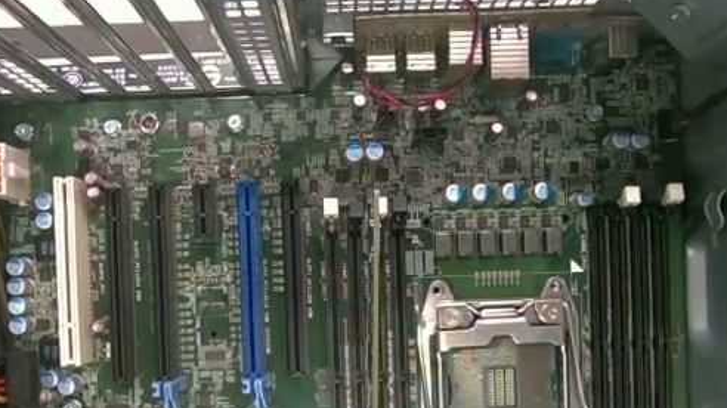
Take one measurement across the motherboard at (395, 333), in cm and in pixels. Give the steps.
Real size ≈ 31.6 cm
Opposite edges: (24, 346), (684, 323)
Size in pixels = √((684 - 24)² + (346 - 323)²) = 660 px
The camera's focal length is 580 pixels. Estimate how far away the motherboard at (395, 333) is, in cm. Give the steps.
Depth = focal length × real size / size in pixels = 580 × 31.6 / 660 = 27.8 cm
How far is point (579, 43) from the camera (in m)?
0.27
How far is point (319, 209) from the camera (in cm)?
27.6
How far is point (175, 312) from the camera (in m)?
0.28
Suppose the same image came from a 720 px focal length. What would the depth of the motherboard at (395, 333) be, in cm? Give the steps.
Depth = focal length × real size / size in pixels = 720 × 31.6 / 660 = 34.5 cm
